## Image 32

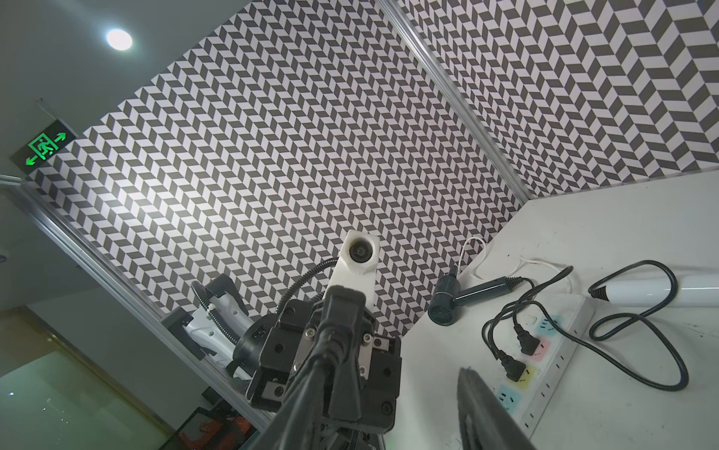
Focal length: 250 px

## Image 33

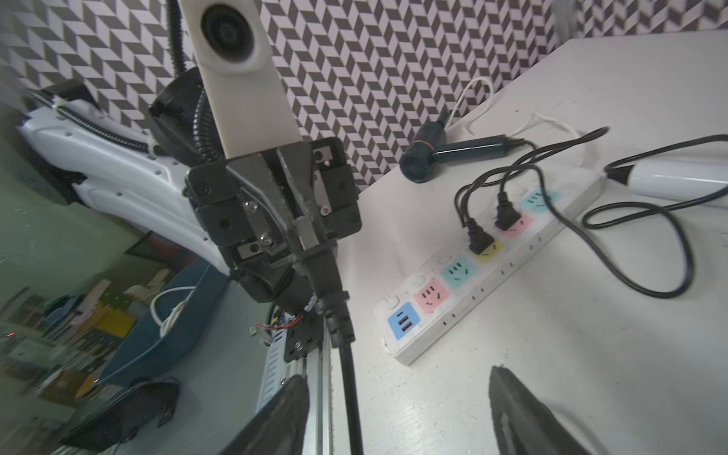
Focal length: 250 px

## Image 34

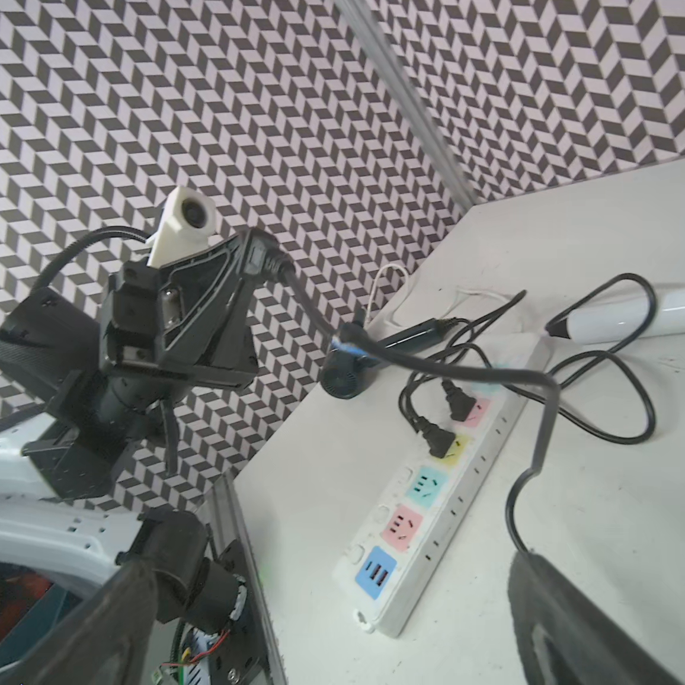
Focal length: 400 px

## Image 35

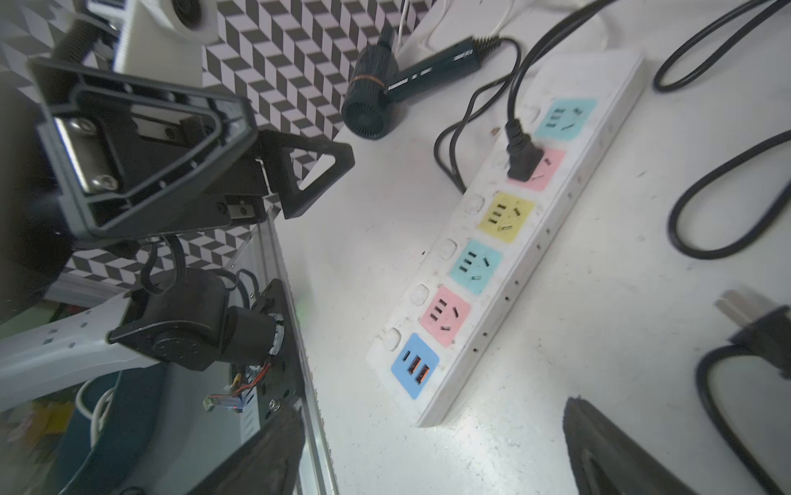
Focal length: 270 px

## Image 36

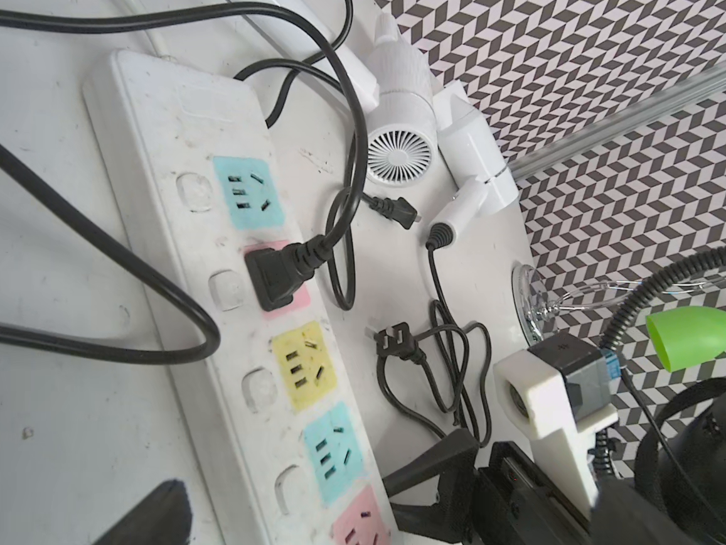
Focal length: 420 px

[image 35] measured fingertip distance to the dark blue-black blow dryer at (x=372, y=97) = 378 millimeters.
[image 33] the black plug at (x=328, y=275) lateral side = Left.
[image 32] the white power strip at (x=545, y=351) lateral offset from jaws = Right 221 millimeters.
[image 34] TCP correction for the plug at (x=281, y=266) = Left 23 millimeters, then up 23 millimeters.
